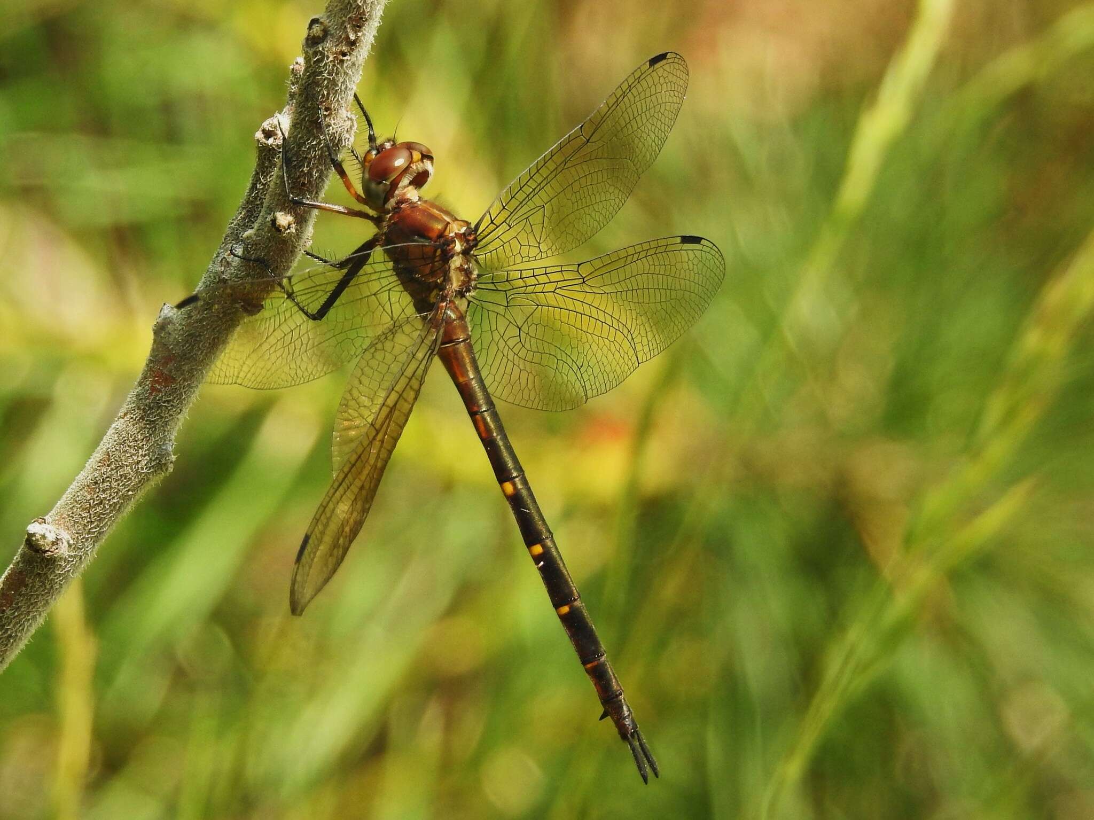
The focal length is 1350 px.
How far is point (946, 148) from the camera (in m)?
0.117
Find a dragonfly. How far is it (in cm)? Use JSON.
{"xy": [481, 326], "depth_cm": 10.9}
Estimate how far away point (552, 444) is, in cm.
12.5
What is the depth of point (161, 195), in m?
0.115
